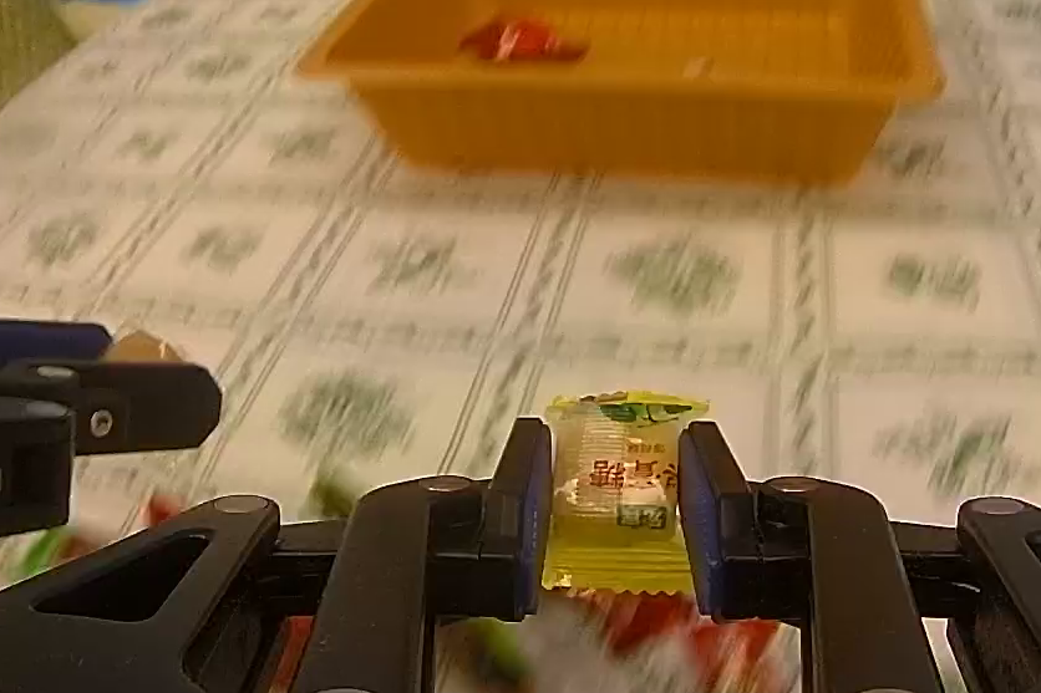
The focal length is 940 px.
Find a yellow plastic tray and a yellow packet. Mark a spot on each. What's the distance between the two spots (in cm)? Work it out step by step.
Yellow plastic tray: at (757, 42), depth ≈ 50.6 cm
Yellow packet: at (613, 536), depth ≈ 13.0 cm
Difference across the image ≈ 16.5 cm
Depth difference = 50.6 - 13.0 = 37.6 cm
Distance = √(difference across the image² + depth difference²) = √(16.5² + 37.6²) = 41.1 cm
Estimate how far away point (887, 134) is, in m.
0.430
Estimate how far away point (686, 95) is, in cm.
35.9
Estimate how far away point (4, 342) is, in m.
0.179
